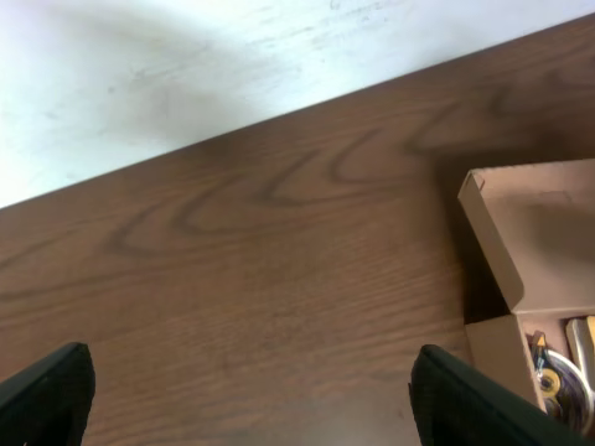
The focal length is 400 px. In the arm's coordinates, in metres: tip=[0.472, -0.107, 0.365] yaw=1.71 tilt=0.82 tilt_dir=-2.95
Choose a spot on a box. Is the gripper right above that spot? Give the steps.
Box: at (552, 211)
Where the gripper would land: (263, 375)
Gap right in the image ≈ 0.289 m
Gap up in the image ≈ 0.154 m
Image right, in the arm's axes = (cos(yaw), sin(yaw)) = (cos(1.71), sin(1.71)) = (-0.139, 0.990)
Image up, in the arm's axes = (-sin(yaw), cos(yaw)) = (-0.990, -0.139)
Move = gap right * image right + gap up * image up = 0.289 * (-0.139, 0.990) + 0.154 * (-0.990, -0.139) = (-0.193, 0.265) m
Goal = tip + move = (0.472, -0.107) + (-0.193, 0.265) = (0.279, 0.158) m
Length of the move = sqrt((-0.193)^2 + 0.265^2) = 0.328 m
Lined up (within 0.02 m)? 0.328 >= 0.02, so no
